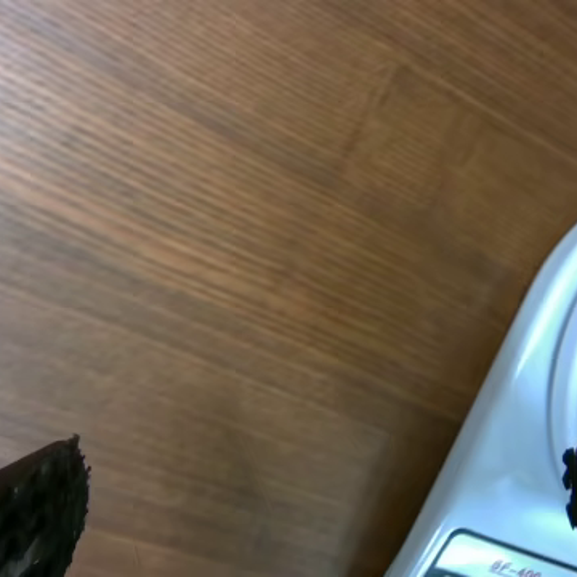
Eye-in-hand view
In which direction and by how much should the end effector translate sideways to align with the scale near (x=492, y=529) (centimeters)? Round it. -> Right 5 cm
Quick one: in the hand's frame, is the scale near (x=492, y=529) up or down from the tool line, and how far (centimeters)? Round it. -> Down 8 cm
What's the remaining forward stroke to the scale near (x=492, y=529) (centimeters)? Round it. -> 5 cm
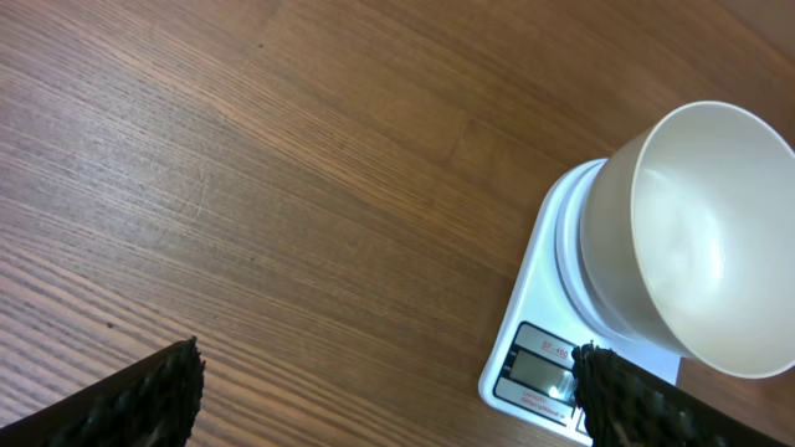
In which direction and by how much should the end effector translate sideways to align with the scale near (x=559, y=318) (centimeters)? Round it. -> Right 12 cm
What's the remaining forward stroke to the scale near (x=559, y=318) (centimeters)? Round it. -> 16 cm
